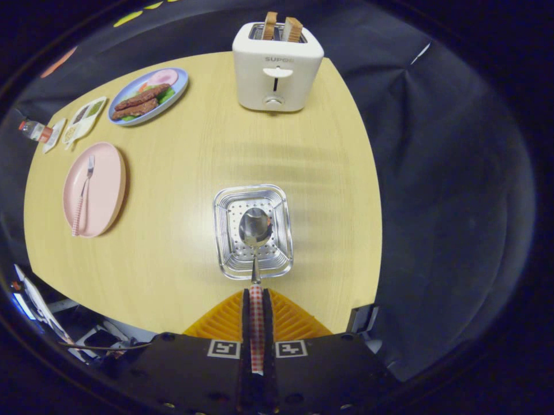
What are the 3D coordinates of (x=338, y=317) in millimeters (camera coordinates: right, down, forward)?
(119, 231, 272)

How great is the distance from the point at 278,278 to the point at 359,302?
176mm

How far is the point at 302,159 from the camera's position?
1.014 ft

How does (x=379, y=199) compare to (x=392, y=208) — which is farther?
(x=392, y=208)

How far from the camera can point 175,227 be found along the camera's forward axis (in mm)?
264

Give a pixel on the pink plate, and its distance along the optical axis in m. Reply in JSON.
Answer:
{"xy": [104, 184], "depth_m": 0.240}

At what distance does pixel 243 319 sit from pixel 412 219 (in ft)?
2.847

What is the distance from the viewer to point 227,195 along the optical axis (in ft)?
0.918

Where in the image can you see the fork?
(80,199)

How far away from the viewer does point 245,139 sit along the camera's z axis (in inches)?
11.84

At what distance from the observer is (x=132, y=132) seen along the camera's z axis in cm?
26.9

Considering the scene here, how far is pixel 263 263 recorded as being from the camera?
0.270 meters

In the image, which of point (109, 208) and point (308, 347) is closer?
point (308, 347)

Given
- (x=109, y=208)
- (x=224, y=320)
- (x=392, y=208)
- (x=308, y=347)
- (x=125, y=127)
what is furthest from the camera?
(x=392, y=208)

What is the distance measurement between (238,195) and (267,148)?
0.349 ft

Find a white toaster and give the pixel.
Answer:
(276, 66)

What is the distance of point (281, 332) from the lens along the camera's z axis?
78 mm

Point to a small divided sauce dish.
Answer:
(84, 117)

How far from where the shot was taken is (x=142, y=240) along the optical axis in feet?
0.824

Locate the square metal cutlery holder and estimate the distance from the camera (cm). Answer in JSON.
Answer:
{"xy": [280, 253], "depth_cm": 27.6}

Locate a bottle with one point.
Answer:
[35, 130]

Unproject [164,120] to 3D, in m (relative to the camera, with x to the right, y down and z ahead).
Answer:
(-0.221, -0.206, 0.283)

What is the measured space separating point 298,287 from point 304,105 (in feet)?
1.209
